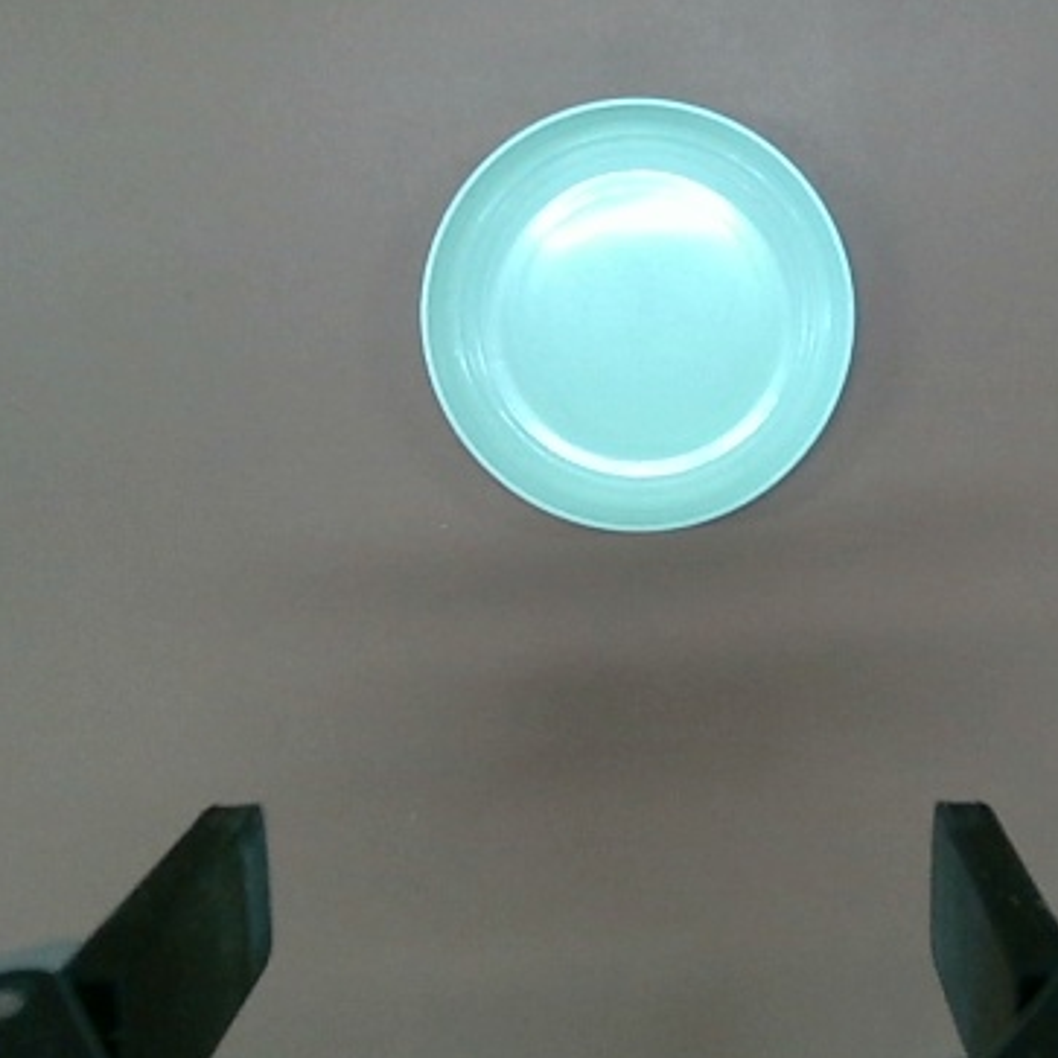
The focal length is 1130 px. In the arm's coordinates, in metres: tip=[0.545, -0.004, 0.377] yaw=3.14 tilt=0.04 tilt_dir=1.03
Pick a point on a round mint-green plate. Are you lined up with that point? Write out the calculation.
Round mint-green plate: pixel (636, 313)
Going straight down, the gripper lands at: (670, 431)
Error right in the picture ≈ -0.015 m
Error up in the picture ≈ 0.056 m
Picture right, in the arm's axes = (cos(yaw), sin(yaw)) = (cos(3.14), sin(3.14)) = (-1.000, 0.002)
Picture up, in the arm's axes = (-sin(yaw), cos(yaw)) = (-0.002, -1.000)
Move = error right × picture right + error up × picture up = -0.015 × (-1.000, 0.002) + 0.056 × (-0.002, -1.000) = (0.015, -0.056) m
Goal = tip + move = (0.545, -0.004) + (0.015, -0.056) = (0.560, -0.060) m
Distance to move = √(0.015² + (-0.056)²) = 0.058 m
Lined up (within 0.02 m)? 0.058 ≥ 0.02, so no
